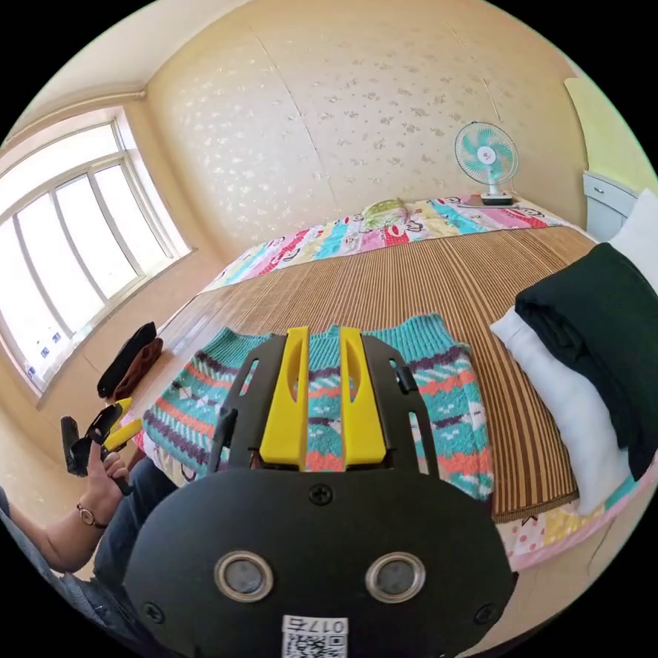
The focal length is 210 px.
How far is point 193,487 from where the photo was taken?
0.130 feet

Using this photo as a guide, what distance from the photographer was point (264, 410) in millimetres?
71

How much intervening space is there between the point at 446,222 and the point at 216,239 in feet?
6.444

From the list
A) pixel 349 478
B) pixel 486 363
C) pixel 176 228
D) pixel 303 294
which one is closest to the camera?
pixel 349 478

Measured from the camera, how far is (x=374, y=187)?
1.241m

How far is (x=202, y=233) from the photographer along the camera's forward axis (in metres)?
1.701

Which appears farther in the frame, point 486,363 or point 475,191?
point 475,191

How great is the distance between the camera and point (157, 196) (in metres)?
1.276

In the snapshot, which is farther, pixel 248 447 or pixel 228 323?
pixel 228 323

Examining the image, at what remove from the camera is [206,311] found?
88.3 centimetres

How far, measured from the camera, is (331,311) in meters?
0.527

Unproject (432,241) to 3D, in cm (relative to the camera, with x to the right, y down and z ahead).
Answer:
(38.5, -32.3, 68.1)

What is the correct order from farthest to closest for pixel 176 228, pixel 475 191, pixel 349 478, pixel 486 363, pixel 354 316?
pixel 176 228 → pixel 475 191 → pixel 354 316 → pixel 486 363 → pixel 349 478

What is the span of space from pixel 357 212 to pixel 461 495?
5.333ft

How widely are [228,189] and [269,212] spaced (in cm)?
46.1

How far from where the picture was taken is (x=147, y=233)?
1.400 meters

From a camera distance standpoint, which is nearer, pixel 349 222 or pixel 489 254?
pixel 489 254

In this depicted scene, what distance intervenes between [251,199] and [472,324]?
180.4cm

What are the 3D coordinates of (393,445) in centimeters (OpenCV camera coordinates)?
(2.2, 3.8, 6.1)

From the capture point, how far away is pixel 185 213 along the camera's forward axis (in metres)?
1.540

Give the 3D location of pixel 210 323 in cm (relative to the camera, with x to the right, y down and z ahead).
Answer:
(-47.4, -2.3, 75.2)

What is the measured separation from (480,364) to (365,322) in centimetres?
24.4

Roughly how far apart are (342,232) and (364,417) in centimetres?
124.7
